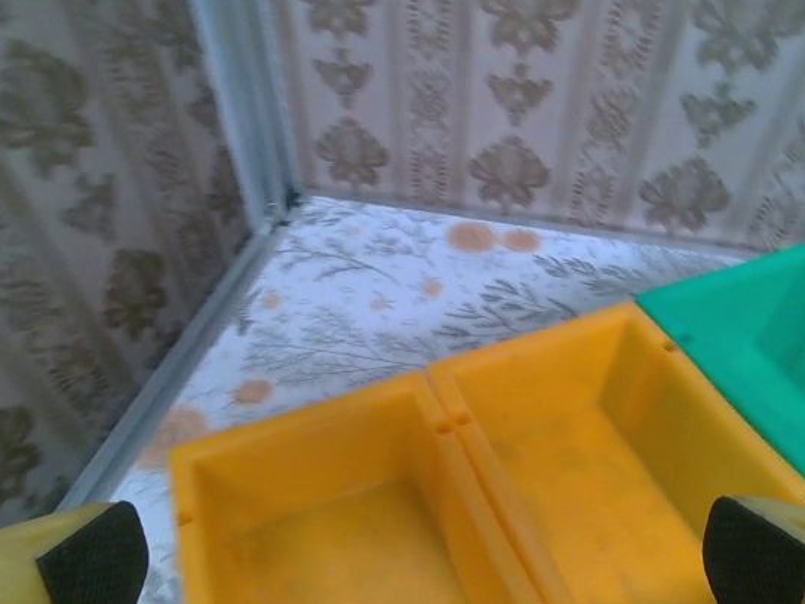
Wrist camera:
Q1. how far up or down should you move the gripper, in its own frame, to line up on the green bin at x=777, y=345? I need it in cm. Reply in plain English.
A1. In the end effector's frame, the vertical correction needed to align with the green bin at x=777, y=345 is 10.3 centimeters down.

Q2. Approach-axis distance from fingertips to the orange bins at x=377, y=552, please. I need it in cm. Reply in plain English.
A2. Depth-wise, along the approach, the orange bins at x=377, y=552 lie in front of the fingers by 14.2 centimeters.

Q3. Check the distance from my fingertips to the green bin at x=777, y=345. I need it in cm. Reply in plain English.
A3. The green bin at x=777, y=345 sits 35.5 centimeters from the gripper's fingertips.

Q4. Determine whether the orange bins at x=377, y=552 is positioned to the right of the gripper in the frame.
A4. no

